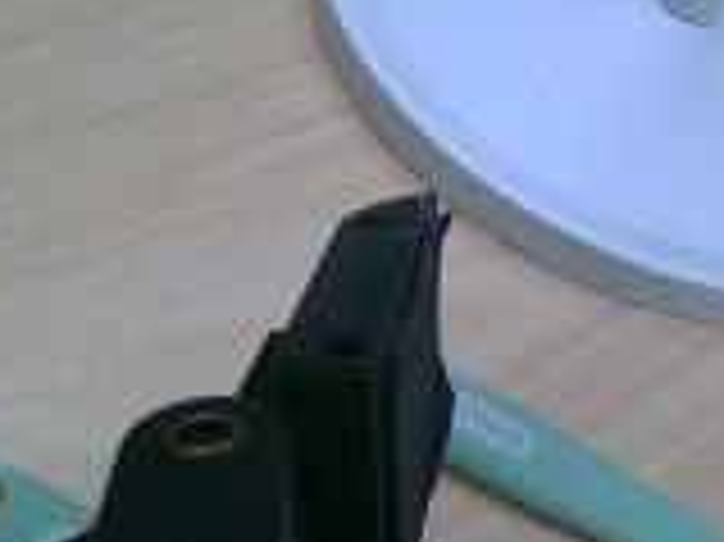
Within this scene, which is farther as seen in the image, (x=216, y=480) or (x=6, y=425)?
(x=6, y=425)

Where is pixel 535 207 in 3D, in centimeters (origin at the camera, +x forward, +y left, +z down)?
(21.5, -3.8, -1.4)

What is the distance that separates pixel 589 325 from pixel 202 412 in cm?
14.7

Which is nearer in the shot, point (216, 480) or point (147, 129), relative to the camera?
point (216, 480)

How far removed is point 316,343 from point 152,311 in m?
0.12

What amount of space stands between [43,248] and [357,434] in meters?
0.14

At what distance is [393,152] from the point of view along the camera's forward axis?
235mm

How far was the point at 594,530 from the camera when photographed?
0.18 meters

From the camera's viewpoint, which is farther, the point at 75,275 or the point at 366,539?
the point at 75,275

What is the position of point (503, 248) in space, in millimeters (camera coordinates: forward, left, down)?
(223, -32, -5)

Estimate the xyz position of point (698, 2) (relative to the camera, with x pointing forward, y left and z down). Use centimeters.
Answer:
(26.2, -9.3, -7.4)

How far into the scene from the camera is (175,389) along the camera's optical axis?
0.628 feet

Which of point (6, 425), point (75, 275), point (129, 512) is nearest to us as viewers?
point (129, 512)

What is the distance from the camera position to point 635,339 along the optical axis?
21.3 cm

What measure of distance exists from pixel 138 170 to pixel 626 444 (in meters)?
0.12

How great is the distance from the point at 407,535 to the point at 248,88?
17.0cm

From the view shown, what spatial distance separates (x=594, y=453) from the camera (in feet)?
0.61

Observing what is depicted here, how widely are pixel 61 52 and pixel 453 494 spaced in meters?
0.13

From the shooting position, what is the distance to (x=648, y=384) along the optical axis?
20.6cm

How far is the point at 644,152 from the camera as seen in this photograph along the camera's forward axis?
0.23 meters

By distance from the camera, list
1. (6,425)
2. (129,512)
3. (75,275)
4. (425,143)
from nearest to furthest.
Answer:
(129,512) → (6,425) → (75,275) → (425,143)

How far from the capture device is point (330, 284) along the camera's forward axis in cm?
9.3

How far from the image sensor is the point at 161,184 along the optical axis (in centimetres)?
22.0
